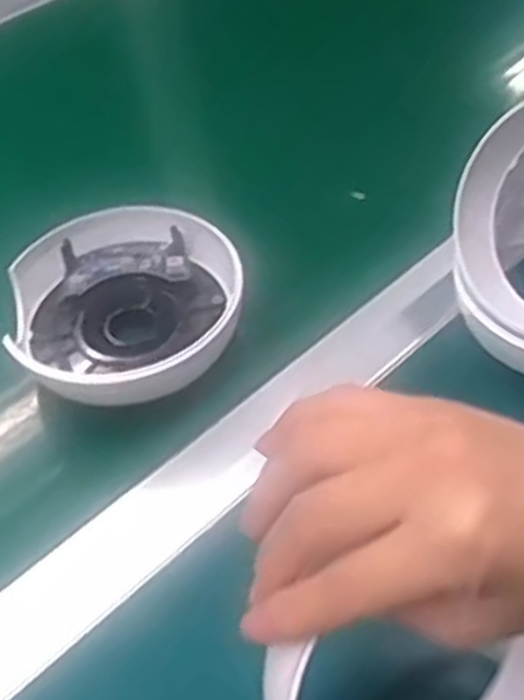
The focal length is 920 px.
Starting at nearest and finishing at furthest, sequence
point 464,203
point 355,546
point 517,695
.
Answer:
1. point 355,546
2. point 517,695
3. point 464,203

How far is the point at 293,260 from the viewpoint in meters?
1.062

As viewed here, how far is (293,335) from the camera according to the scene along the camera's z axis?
1.101m

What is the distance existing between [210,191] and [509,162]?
626mm

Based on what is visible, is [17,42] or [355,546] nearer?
[355,546]

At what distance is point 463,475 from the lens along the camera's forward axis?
239 millimetres

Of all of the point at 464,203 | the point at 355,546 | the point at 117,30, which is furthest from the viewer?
the point at 117,30

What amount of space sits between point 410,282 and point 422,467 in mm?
254

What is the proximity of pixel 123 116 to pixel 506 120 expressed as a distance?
63.4 cm

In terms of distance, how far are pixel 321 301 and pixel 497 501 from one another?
2.782ft

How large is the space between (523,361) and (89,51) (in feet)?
2.172

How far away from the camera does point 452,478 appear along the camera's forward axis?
0.783 ft

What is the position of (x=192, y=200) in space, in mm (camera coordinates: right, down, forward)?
(-79, -172, 1061)

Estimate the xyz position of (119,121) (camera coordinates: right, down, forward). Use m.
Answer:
(-0.153, -0.245, 0.993)

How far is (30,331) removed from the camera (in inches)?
18.68

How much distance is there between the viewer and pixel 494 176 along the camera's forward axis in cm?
45.8

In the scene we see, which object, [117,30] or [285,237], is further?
[285,237]

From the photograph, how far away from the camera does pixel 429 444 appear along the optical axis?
250mm

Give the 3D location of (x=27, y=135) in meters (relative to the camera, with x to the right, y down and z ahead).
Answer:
(-0.255, -0.235, 1.022)

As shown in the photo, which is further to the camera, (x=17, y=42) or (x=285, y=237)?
(x=285, y=237)

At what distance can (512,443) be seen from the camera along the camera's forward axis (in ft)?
0.855

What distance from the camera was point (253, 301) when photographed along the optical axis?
108.5 centimetres

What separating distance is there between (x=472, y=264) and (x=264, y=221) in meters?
0.629
